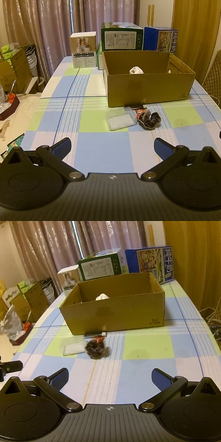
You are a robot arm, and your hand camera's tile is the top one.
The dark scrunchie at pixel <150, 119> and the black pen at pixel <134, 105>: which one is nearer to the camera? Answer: dark scrunchie
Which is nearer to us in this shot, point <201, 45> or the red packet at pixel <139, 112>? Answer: red packet at pixel <139, 112>
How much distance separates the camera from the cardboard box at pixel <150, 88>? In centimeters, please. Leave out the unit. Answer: 40.2
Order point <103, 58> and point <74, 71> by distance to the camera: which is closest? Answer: point <103, 58>
